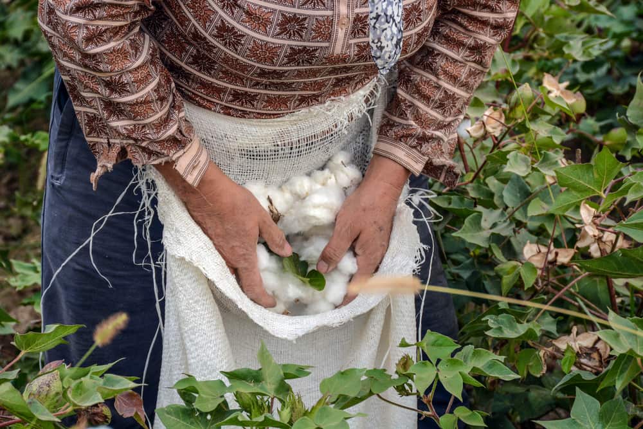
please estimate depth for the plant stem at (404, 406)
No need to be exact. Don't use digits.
One hundred twenty-eight centimetres.
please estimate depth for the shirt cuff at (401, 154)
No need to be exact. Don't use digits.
One hundred fifty-two centimetres.
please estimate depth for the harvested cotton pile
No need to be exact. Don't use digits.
One hundred fifty-five centimetres.
